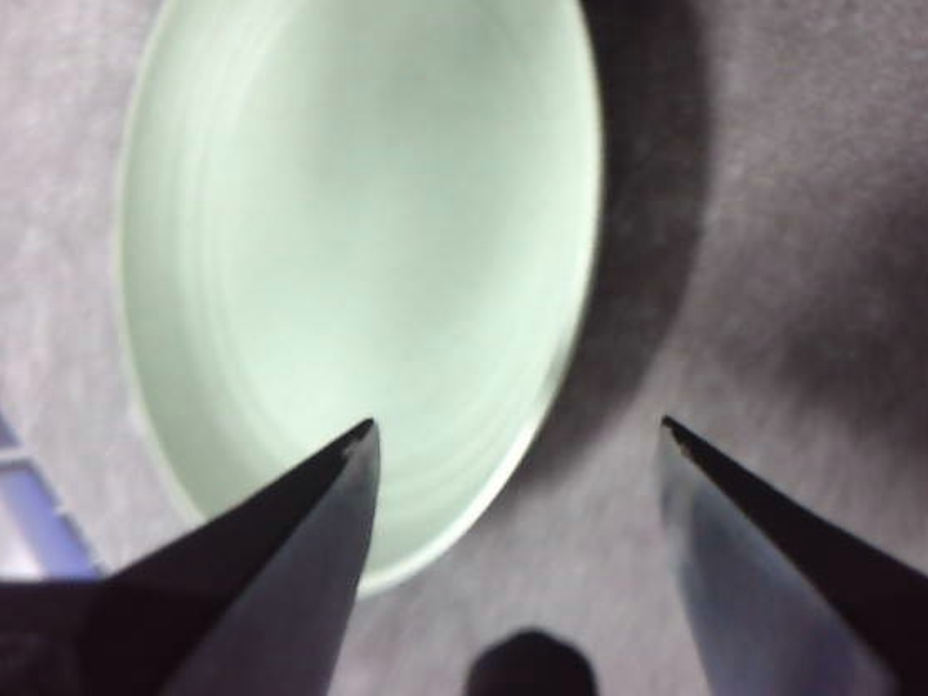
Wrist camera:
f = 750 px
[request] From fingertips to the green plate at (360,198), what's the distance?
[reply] roughly 11.4 centimeters
